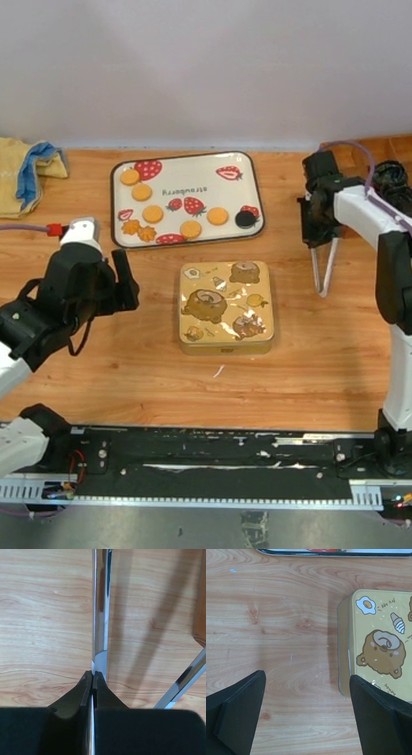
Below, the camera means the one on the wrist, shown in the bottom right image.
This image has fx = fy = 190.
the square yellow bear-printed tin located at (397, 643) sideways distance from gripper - Right 144 mm.
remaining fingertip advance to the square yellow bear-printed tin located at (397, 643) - 127 mm.
